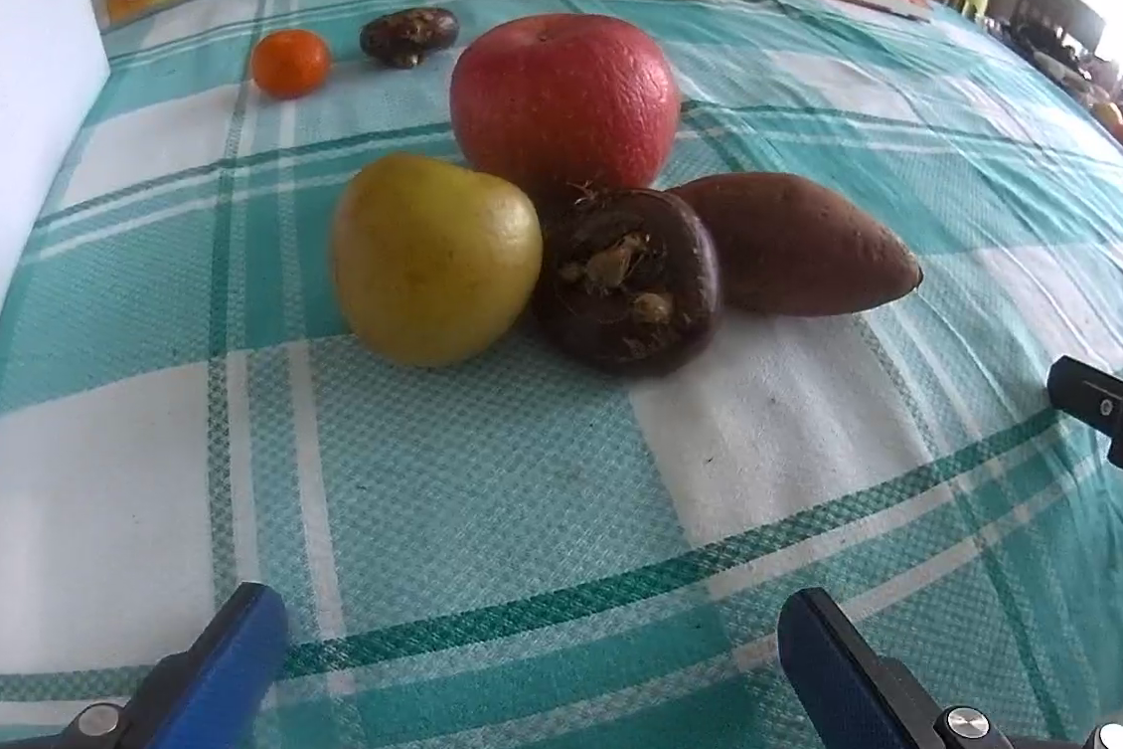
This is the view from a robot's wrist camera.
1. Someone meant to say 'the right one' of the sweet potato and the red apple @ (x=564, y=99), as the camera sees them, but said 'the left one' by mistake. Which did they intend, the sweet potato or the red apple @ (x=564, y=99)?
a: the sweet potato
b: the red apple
a
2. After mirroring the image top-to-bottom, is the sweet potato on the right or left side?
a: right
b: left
a
